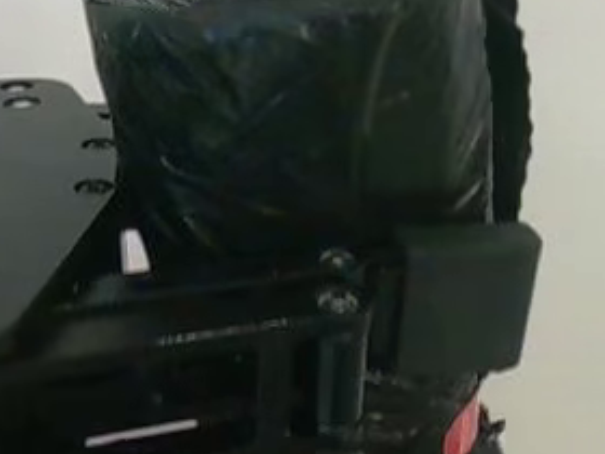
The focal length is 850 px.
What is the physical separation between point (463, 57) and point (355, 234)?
0.089ft

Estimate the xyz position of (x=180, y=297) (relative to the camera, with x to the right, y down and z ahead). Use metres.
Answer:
(-0.013, 0.008, 0.091)

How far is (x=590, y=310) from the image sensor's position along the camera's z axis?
0.950ft

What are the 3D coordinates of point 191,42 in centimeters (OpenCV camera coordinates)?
(-1.1, -1.8, 8.5)

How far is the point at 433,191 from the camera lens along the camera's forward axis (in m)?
0.110

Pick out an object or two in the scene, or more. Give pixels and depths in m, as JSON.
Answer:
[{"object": "bag", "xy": [297, 81], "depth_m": 0.086}]

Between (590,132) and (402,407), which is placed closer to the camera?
(402,407)

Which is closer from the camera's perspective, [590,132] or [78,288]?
[78,288]

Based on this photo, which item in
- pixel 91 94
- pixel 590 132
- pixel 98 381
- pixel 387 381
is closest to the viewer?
pixel 98 381

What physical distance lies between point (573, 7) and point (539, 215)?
6.7cm

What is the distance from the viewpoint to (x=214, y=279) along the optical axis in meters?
0.092

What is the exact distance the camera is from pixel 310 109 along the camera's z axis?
88mm

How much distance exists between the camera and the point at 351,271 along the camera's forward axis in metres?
0.106

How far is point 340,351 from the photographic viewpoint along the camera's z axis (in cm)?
10.0

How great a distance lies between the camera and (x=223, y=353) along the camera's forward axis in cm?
9.5

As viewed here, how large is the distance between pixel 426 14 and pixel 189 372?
0.044 metres

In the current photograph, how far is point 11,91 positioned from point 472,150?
0.256ft

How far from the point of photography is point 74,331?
3.14 inches
